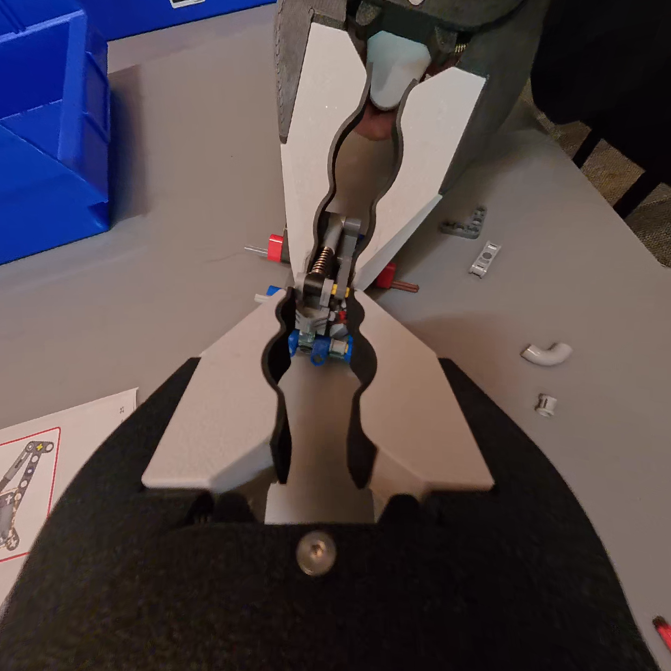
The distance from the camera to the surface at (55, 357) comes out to 19.4 cm.
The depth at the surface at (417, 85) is 12.1 cm.
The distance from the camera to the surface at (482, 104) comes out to 12.3 cm.
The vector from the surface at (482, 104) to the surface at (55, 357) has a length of 25.9 cm.
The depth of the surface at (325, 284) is 13.9 cm.
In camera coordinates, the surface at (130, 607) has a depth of 4.4 cm.
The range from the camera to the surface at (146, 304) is 20.3 cm.
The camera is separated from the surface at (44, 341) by 19.9 cm.
